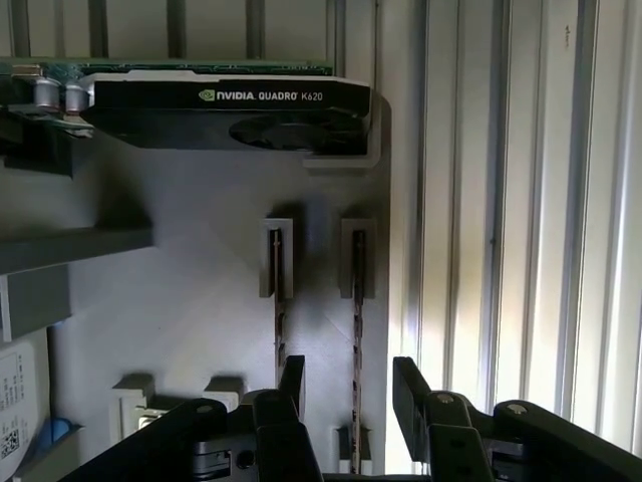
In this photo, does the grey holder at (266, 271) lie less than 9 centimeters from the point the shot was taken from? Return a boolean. False
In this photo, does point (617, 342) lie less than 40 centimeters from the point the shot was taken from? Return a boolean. True
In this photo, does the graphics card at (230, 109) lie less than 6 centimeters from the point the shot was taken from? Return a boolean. False
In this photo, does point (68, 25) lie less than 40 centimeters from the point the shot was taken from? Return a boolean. True
